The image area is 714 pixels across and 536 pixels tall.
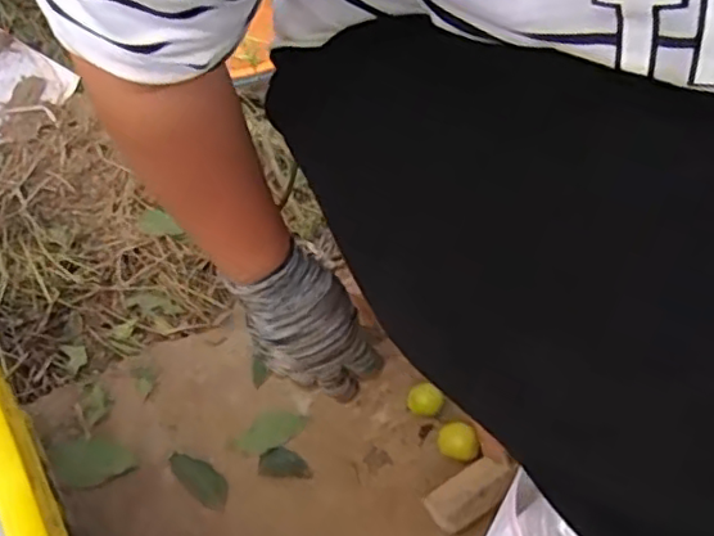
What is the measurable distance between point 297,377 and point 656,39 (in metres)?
0.404

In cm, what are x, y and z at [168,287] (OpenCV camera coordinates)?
(-21.2, 2.2, 78.9)

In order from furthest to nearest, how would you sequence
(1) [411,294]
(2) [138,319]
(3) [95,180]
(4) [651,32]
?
(3) [95,180] → (2) [138,319] → (1) [411,294] → (4) [651,32]

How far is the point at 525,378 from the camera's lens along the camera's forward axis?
1.117 ft

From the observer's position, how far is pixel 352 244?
0.415m

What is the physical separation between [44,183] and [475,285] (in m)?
0.644

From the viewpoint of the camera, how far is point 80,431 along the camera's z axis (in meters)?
0.626

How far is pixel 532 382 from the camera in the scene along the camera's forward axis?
337mm

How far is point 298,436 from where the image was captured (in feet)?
2.136

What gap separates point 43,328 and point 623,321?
618 millimetres

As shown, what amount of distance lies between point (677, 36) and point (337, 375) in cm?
38.7

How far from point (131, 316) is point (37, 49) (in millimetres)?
431

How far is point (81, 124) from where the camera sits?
2.880ft

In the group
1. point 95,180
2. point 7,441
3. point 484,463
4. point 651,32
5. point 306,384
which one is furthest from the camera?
point 95,180

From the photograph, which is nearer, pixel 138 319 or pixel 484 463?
pixel 484 463

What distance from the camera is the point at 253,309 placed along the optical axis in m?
0.535

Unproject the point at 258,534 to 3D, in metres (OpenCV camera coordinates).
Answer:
(-0.082, 0.221, 0.595)

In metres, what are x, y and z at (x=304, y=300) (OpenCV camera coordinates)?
(-0.039, 0.024, 0.528)

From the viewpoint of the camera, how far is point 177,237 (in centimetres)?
80.8

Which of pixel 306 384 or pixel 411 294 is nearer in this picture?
pixel 411 294

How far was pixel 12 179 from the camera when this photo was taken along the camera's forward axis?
2.711ft

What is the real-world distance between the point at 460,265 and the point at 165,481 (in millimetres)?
370

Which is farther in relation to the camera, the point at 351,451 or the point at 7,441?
the point at 351,451
